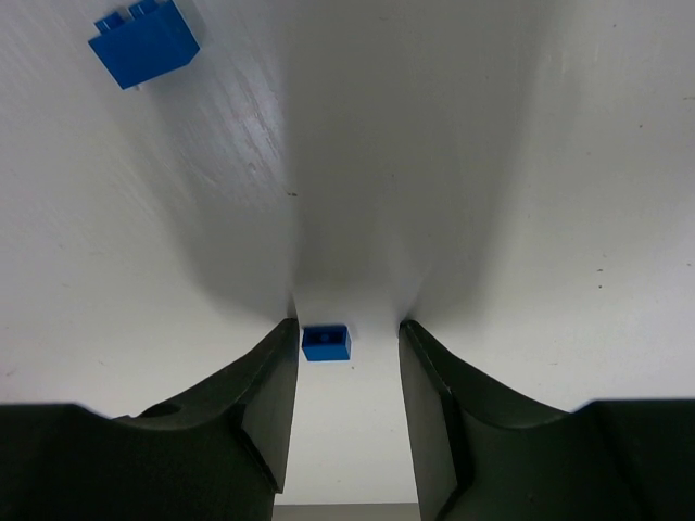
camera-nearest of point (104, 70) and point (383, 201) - point (104, 70)
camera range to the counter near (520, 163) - 0.097 m
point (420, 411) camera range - 0.101 m
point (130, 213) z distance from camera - 0.115 m
